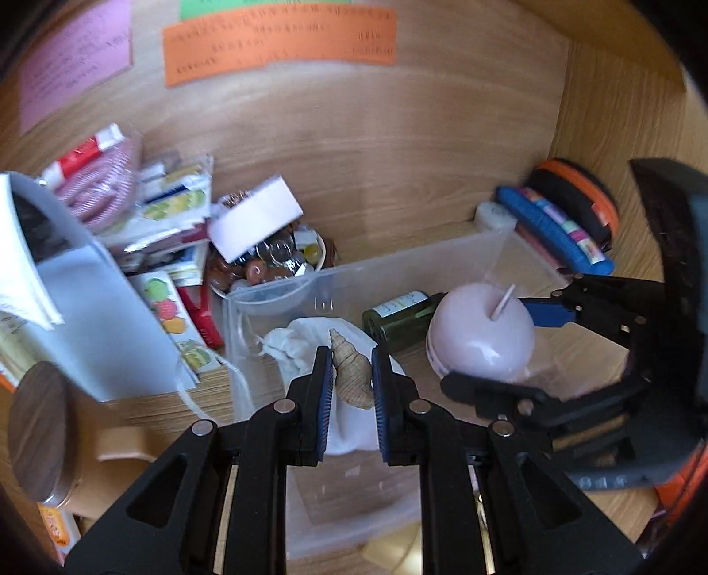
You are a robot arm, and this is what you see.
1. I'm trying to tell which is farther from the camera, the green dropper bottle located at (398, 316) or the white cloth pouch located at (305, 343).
green dropper bottle
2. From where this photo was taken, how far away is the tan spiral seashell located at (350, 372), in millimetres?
119
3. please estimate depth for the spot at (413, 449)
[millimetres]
67
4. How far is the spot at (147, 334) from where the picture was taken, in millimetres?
148
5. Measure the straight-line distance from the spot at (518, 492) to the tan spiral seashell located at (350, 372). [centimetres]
8.9
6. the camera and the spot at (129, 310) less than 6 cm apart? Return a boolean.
false
